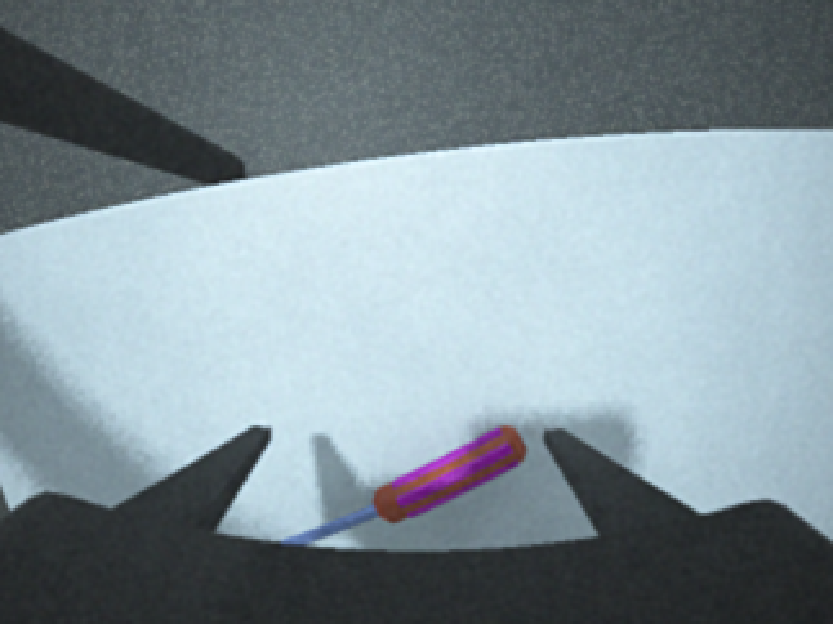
Operator: Give me the in-plane correction for aiming the gripper at the screwdriver seen at [434, 483].
Robot: right: 0.9 cm, down: 2.7 cm
Operator: In the gripper's frame, what is the left/right and up/down move toward the spot at [207, 444]?
Robot: left: 8.0 cm, down: 2.4 cm
Operator: Give the straight-line distance between the spot at [313, 341] and the tool tip.
Robot: about 5.3 cm
Operator: Is the spot at [303, 488] found on the right side of the jaws from the camera's view?
Robot: nope
Operator: How much more must the gripper move forward for its fingers to be level with the screwdriver seen at [434, 483]?
Robot: about 1.9 cm
Operator: depth from camera for the spot at [303, 488]
Robot: about 16.1 cm
